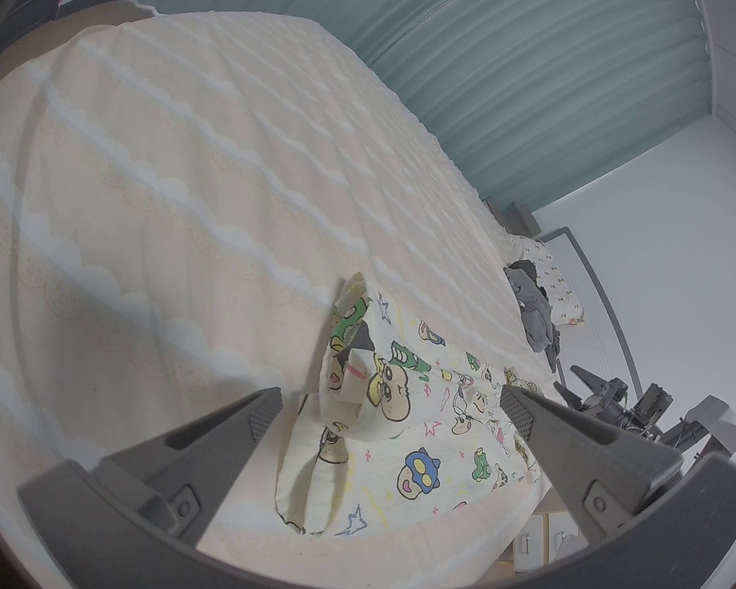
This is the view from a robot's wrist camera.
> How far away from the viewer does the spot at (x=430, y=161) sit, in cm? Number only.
66.6
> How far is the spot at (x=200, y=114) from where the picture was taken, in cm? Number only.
15.0
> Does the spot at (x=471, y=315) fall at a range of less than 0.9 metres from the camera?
Yes.
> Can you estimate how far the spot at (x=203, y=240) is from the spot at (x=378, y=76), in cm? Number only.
136.5
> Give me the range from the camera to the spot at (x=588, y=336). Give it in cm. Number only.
104.5
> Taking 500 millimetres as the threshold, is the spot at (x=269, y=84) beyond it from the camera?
No.
